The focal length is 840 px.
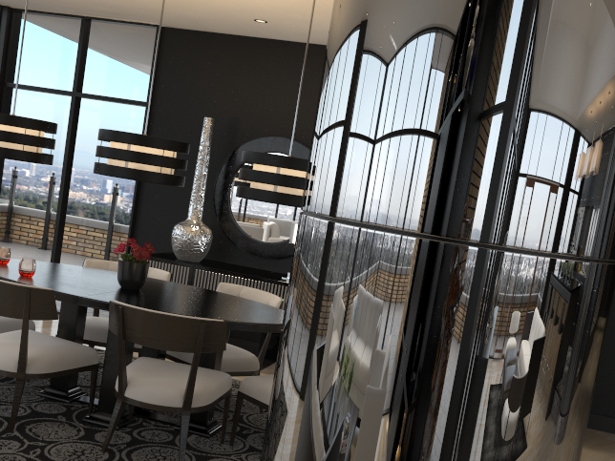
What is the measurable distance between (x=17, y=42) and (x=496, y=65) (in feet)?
24.5

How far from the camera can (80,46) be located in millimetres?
7684

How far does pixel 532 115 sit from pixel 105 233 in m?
6.84

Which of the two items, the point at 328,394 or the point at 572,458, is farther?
the point at 572,458

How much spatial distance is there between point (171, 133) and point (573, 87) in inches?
257

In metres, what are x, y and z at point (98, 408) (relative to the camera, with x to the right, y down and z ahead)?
(-1.20, 1.02, 4.76)

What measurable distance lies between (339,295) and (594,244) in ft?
1.37

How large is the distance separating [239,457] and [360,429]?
11.3ft

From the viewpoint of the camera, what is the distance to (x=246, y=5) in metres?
6.08

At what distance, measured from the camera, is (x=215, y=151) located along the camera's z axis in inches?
293

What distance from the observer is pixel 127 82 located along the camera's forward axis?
7.64 m

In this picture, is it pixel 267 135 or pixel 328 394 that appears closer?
pixel 328 394

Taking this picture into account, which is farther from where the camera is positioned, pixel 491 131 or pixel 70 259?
pixel 70 259

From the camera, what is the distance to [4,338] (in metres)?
4.66

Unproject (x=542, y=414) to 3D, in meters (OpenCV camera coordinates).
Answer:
(0.37, 0.29, 1.33)

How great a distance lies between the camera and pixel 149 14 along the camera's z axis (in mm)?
7090

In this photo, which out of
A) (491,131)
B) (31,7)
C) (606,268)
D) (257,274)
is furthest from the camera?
(31,7)

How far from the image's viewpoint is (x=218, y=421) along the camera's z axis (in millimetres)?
5180

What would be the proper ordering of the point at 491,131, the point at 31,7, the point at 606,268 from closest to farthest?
the point at 491,131 < the point at 606,268 < the point at 31,7

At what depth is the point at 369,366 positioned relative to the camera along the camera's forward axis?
1.26 metres

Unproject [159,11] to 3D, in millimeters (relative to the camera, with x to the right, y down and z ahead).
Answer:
(-1191, -1759, 6883)

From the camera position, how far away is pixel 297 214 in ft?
23.8

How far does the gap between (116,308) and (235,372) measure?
3.84 ft
